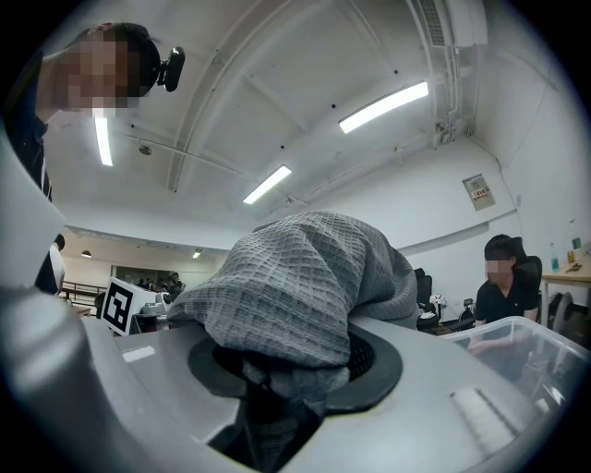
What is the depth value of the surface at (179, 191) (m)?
2.63 m.

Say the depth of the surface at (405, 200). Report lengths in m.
2.01 m.

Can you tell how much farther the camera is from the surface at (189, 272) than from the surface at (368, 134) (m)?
3.54 m.

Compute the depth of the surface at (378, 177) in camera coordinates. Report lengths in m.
2.37 m.

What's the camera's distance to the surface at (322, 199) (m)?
3.20 m.

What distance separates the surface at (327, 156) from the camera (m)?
2.37 m.

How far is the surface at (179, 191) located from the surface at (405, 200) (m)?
4.69 m.

